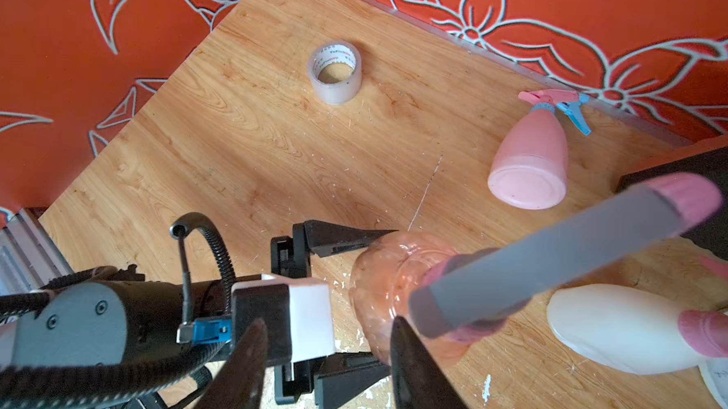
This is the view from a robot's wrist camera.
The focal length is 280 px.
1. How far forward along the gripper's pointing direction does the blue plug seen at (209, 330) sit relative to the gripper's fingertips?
25 mm or so.
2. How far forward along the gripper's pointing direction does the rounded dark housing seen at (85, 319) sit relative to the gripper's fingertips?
36 mm or so.
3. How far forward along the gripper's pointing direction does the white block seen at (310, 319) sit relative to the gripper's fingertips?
28 mm or so.
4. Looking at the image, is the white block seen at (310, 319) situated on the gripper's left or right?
Hmm, left.
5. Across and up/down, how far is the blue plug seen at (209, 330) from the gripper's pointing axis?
To line the gripper up with the blue plug seen at (209, 330) in its own frame, it should move 59 mm left and 34 mm down.
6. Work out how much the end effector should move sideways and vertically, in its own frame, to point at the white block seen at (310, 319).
The alignment correction needed for the white block seen at (310, 319) in the tool frame is 10 mm left and 30 mm down.
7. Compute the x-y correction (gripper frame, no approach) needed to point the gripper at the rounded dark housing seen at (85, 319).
The gripper should go 131 mm left and 41 mm down.
